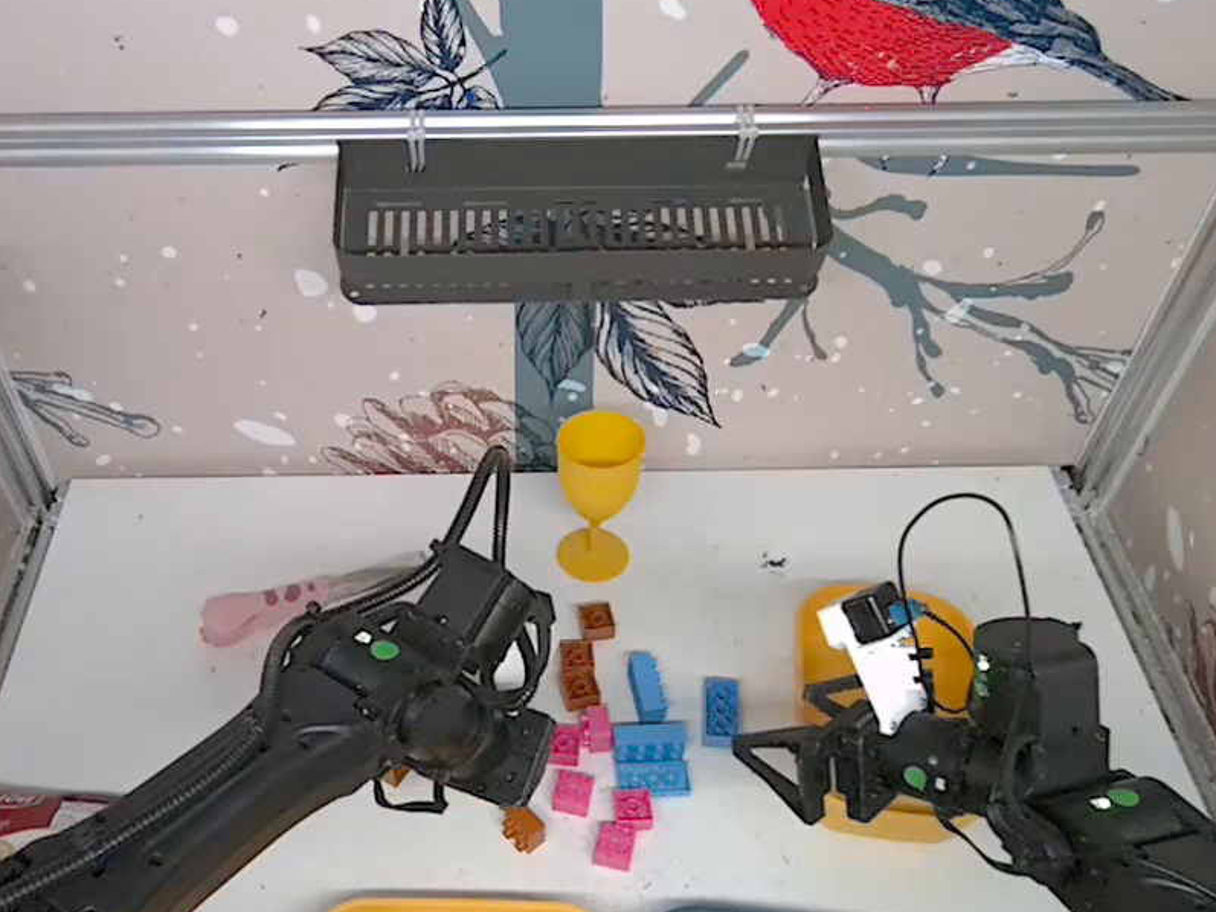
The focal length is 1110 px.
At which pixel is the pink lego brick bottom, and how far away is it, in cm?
(612, 848), 94.3 cm
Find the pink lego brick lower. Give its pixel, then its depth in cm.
(572, 792), 97.6 cm
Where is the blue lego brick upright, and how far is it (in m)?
(649, 682), 1.056 m
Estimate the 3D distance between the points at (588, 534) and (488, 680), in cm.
44.6
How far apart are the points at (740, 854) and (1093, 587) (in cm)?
52.3
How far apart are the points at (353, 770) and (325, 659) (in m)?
0.062
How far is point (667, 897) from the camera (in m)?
0.924
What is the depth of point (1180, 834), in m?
0.581
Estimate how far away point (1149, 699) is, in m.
1.067
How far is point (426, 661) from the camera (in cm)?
60.7
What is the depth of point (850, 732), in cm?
71.3
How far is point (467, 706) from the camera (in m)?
0.647
